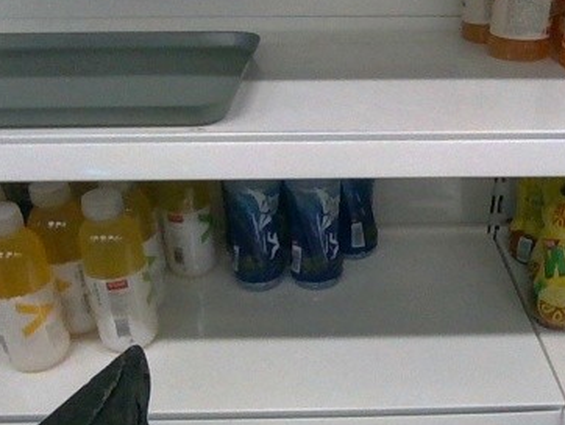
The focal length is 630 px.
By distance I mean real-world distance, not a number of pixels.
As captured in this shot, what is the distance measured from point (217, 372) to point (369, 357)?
0.556ft

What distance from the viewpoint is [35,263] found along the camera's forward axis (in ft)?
2.184

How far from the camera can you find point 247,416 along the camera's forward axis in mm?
639

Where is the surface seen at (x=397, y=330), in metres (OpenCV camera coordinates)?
(0.138, 0.141, 0.736)

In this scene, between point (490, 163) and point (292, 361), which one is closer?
point (490, 163)

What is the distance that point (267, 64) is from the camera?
0.667 m

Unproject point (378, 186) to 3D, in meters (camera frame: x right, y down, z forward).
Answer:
(0.140, -0.038, 0.897)

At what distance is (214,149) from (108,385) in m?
0.409

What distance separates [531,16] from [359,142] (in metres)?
0.281

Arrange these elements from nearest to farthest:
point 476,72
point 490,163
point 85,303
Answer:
point 490,163
point 476,72
point 85,303

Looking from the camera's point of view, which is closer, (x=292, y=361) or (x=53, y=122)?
(x=53, y=122)

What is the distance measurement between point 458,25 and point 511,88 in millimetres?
243

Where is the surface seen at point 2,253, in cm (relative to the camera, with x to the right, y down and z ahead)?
(-27.8, 4.1, 65.1)

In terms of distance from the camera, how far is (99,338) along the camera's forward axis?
754 mm

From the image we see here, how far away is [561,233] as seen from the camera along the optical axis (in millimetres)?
659

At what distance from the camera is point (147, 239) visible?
2.336 feet

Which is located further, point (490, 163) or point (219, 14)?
point (219, 14)

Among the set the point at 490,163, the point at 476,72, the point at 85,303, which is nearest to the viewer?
the point at 490,163

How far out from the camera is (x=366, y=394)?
65.1cm

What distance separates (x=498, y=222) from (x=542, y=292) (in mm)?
222

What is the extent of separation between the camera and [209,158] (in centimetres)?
49.3

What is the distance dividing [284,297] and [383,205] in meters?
0.214

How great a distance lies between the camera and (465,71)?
622 millimetres
